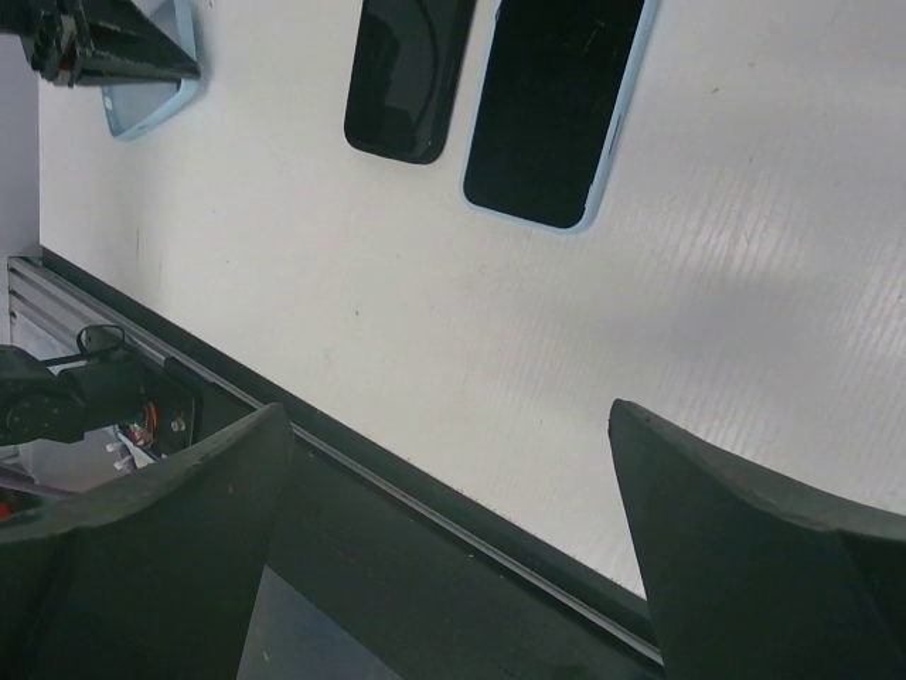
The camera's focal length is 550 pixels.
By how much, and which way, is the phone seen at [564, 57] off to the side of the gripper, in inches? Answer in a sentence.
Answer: The arm's lateral step to align the jaws with the phone seen at [564, 57] is 2.2 in to the right.
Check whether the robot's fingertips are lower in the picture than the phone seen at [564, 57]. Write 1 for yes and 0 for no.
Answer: 1.
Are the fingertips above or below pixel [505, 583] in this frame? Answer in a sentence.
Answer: In the frame, the fingertips are above pixel [505, 583].
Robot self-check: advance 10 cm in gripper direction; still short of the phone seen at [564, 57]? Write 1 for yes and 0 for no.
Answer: 1
